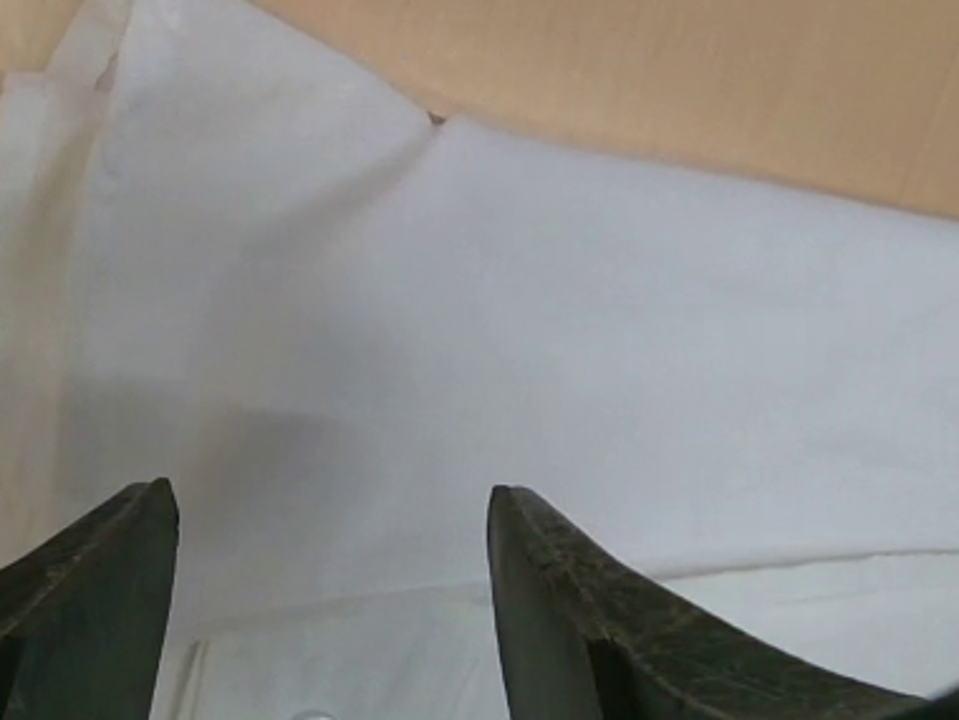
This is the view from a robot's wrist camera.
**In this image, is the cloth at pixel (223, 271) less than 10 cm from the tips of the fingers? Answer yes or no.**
yes

